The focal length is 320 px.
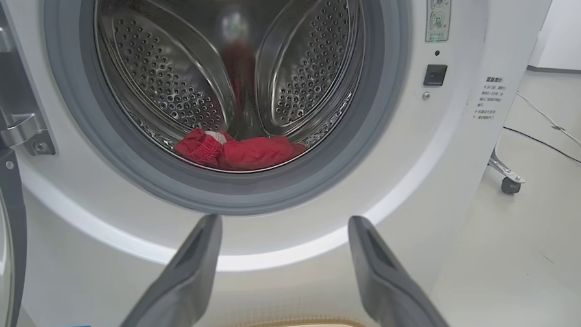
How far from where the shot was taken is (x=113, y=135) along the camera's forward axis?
0.302 metres

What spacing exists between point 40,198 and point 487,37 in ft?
1.468

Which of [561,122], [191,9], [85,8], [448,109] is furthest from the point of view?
[561,122]

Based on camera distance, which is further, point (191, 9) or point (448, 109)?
point (191, 9)

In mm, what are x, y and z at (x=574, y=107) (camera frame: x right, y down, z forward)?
(1754, -350, 1924)

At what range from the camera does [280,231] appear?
0.381 meters

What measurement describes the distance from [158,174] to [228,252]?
0.129m

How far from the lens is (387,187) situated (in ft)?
1.231

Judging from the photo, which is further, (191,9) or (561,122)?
(561,122)

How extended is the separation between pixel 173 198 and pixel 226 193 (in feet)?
0.189

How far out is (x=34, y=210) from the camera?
0.992 feet

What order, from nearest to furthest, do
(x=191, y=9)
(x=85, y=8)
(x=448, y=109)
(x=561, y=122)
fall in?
(x=85, y=8) → (x=448, y=109) → (x=191, y=9) → (x=561, y=122)

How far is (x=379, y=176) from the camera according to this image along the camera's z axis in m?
0.368

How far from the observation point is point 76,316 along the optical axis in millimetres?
373

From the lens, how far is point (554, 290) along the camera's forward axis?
654 millimetres

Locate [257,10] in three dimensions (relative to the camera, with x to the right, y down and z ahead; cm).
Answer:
(-5.7, -26.6, 57.4)

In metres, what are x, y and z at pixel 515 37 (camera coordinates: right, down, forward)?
(0.209, -0.117, 0.298)

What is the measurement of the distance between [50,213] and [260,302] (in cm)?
26.4

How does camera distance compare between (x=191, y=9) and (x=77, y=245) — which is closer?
(x=77, y=245)

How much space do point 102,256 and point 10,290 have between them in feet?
0.592

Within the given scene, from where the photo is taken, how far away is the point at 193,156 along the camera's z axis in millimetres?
402

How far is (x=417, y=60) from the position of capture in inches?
12.27

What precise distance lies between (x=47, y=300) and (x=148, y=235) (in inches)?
5.98
